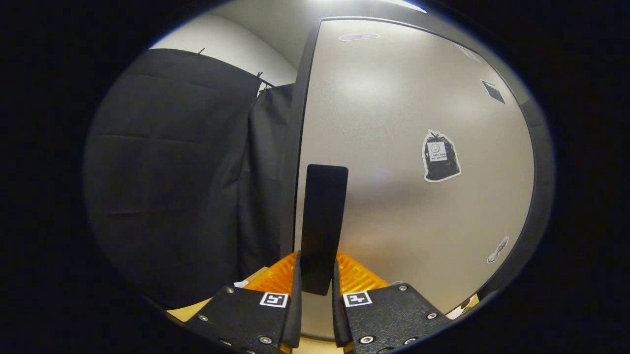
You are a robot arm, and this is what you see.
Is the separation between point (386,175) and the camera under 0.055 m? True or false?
False.

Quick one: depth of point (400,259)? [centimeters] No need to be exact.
Approx. 13 cm.

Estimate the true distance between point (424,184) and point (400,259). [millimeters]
Approx. 91 mm.

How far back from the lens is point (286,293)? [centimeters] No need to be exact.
Approx. 7 cm.

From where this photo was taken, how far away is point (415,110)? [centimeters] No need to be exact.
Approx. 12 cm.

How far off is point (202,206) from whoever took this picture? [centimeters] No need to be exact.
Approx. 70 cm.

